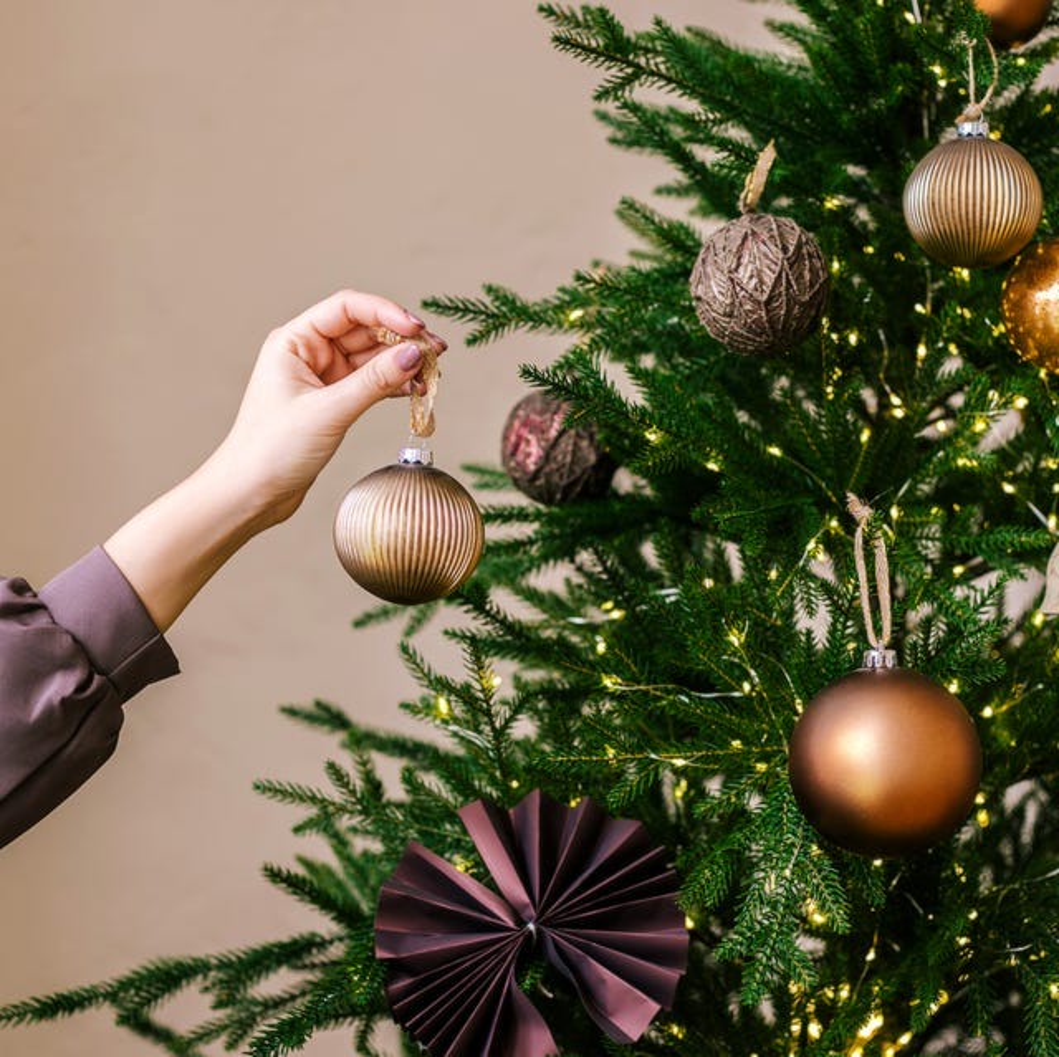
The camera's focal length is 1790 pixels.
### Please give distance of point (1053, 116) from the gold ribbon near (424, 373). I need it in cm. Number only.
44.0

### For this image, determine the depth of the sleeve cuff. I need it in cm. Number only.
98.8

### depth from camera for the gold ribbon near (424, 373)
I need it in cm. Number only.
102.1

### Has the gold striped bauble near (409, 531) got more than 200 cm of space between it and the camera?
No

